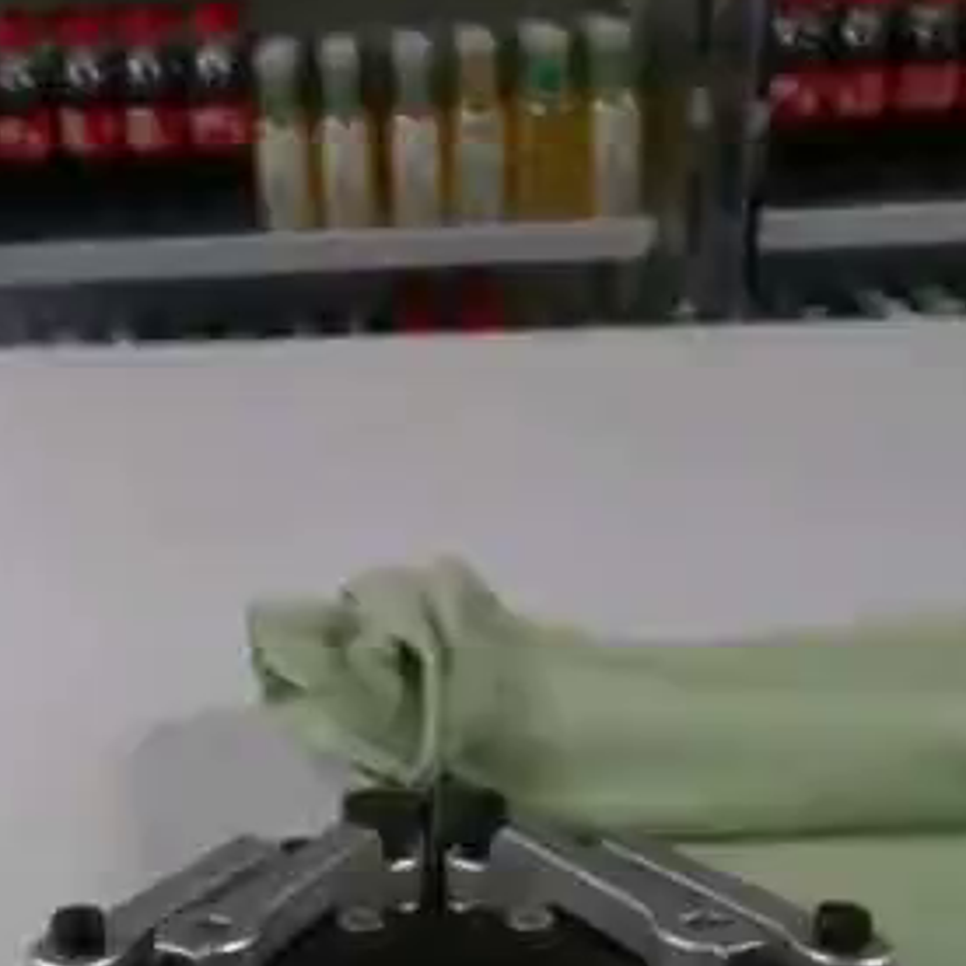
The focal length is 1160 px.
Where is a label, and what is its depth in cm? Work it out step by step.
Location: (414, 141)
Opposite edges: (413, 119), (417, 224)
Size in the image = √((417 - 413)² + (224 - 119)²) = 105 px
True size ≈ 11.1 cm
Depth = focal length · true size / size in the image = 1160 · 11.1 / 105 = 122.6 cm
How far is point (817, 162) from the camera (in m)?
1.271
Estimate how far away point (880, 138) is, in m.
1.258
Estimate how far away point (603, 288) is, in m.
1.451
